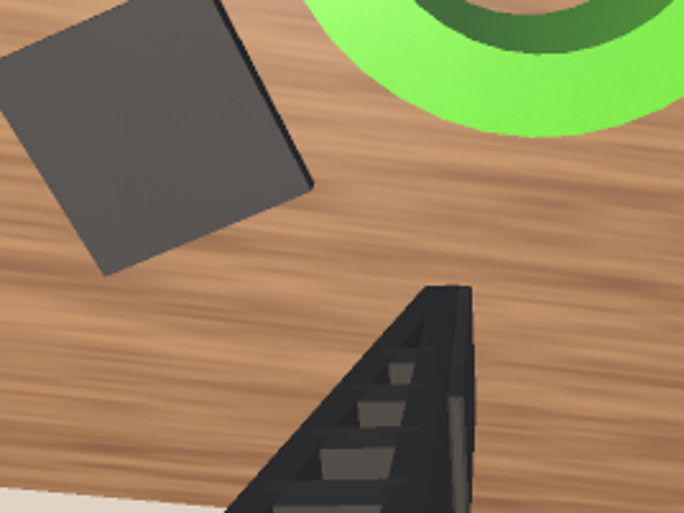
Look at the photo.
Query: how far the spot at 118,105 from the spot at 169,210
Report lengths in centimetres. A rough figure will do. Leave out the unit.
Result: 3
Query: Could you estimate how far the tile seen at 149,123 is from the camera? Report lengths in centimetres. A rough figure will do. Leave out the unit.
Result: 27
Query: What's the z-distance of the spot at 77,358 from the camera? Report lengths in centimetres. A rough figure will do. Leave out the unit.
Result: 30
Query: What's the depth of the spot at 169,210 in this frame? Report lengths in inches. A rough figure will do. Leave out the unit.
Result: 11
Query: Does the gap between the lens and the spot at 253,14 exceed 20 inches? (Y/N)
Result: N
